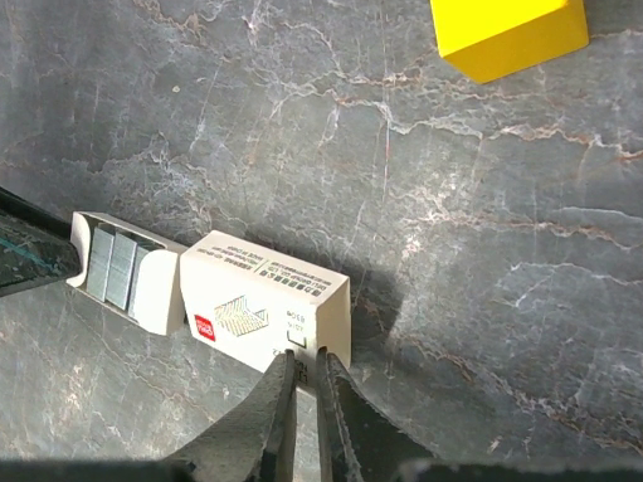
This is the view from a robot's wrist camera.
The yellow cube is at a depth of 107 mm.
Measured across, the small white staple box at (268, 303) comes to 33 mm.
